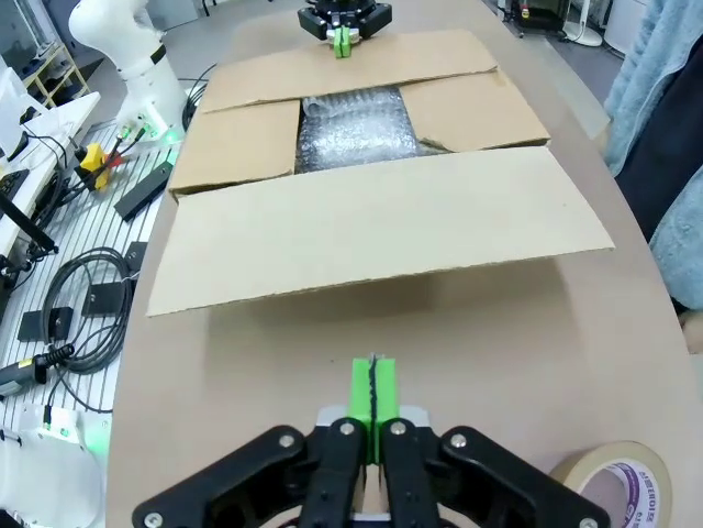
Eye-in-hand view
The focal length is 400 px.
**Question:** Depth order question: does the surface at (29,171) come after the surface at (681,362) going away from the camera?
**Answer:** Yes.

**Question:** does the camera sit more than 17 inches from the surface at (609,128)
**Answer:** Yes.

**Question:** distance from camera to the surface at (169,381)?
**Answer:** 13.7 inches.

